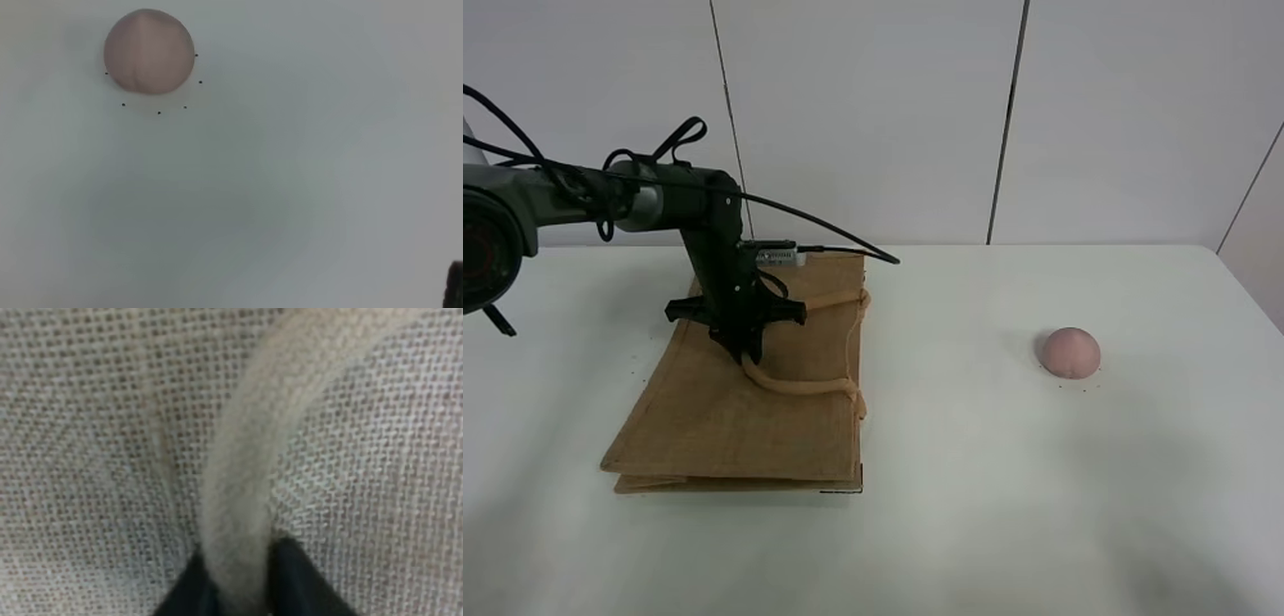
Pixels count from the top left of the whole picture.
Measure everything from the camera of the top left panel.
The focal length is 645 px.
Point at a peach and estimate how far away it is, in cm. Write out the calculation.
Position in the image: (146, 49)
Edges: (104, 46), (193, 57)
Size in pixels = sqrt((193 - 104)^2 + (57 - 46)^2) = 90 px
Real size: about 6.8 cm
Distance = focal length * real size / size in pixels = 645 * 6.8 / 90 = 48.7 cm
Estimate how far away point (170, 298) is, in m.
0.394
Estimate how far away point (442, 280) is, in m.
0.410
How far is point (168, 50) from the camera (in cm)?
47.1
